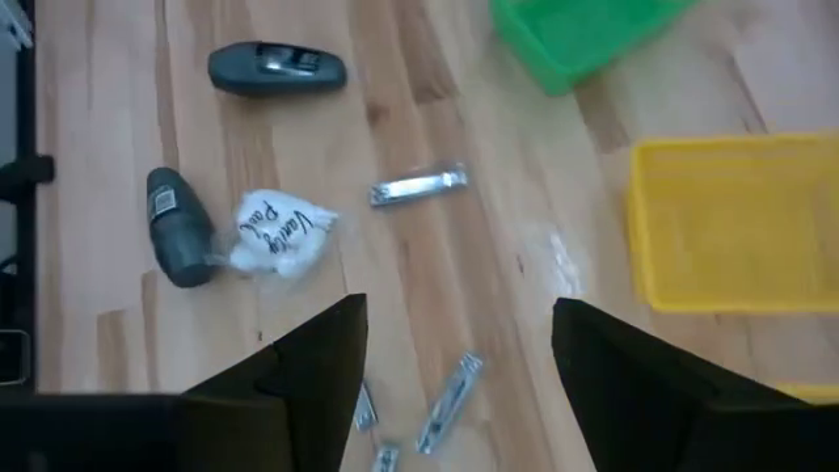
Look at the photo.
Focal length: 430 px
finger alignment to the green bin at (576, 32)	right 12.4 cm; up 9.4 cm
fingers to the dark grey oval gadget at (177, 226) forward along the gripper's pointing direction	21.4 cm
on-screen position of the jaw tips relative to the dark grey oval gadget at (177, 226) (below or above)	below
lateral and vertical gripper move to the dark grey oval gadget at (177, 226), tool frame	left 20.0 cm; down 5.1 cm
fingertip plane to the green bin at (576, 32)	31.1 cm
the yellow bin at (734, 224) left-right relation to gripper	right
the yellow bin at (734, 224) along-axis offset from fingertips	20.2 cm
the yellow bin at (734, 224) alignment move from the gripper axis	right 22.3 cm; down 4.6 cm
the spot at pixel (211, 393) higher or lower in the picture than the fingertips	lower
